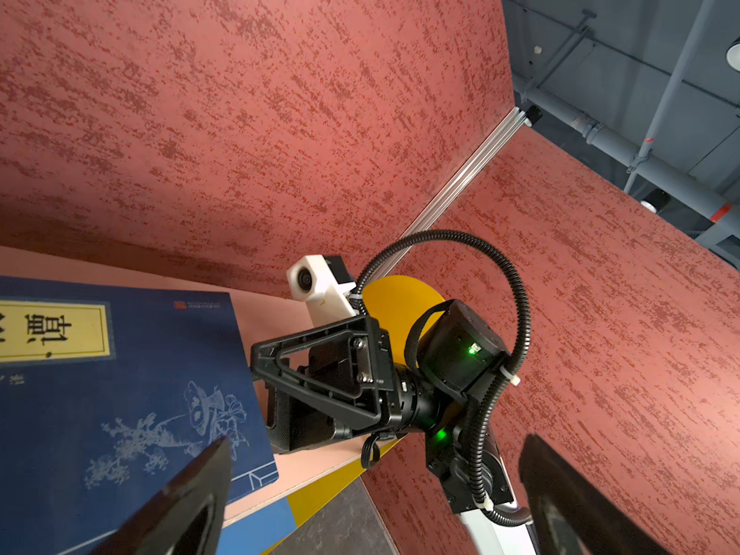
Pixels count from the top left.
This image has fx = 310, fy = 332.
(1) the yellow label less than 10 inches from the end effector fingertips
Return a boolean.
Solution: True
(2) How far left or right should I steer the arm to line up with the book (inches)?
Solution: Left: 5.6 inches
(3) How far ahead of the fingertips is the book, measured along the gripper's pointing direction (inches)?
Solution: 2.3 inches
